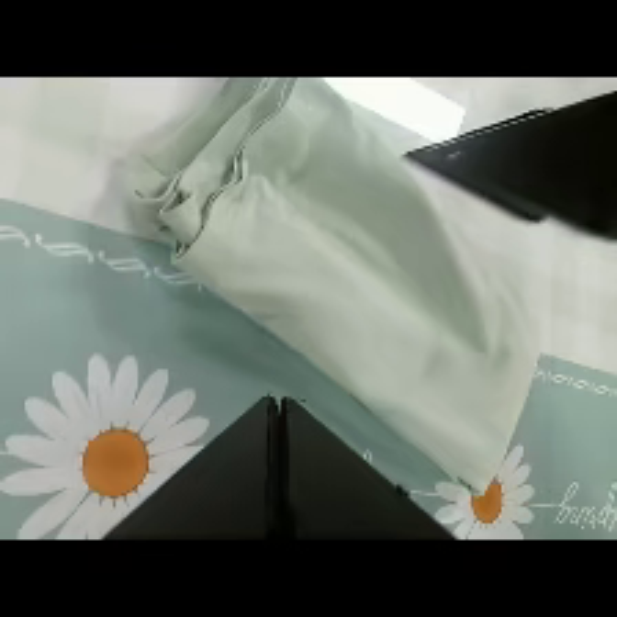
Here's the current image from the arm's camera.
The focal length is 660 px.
<question>What distance separates point <345, 298> from the camera (cm)? Leave out the unit.</question>
<answer>47.1</answer>
<question>Point <139, 326> is how far from the camera (cm)? Leave out the unit.</question>
<answer>37.9</answer>
<question>How far is point <144, 243> from me, looking through this camera (cm)? Leave out the unit.</question>
<answer>38.8</answer>
<question>What's the camera's distance to point <296, 194> (cm)? Leave out the unit.</question>
<answer>45.6</answer>
<question>In this photo, does point <108, 359> lie less than 76 centimeters from the point the shot was taken from?</question>
<answer>yes</answer>
<question>Which one is deeper in the image, point <428, 243> or point <315, 406>?</question>
<answer>point <428, 243></answer>
